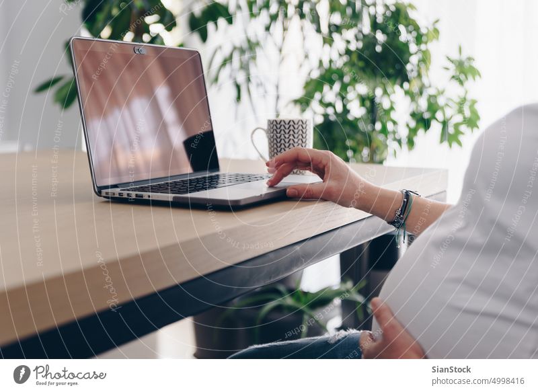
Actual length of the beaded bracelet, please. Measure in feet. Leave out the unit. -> 0.3
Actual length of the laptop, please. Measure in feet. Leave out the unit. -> 1.2
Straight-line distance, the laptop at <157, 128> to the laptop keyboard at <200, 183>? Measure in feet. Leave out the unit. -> 0.5
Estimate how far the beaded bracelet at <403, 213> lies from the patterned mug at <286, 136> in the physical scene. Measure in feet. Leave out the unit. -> 0.8
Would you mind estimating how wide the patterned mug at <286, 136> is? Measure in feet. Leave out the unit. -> 0.3
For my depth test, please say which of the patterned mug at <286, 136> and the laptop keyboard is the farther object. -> patterned mug
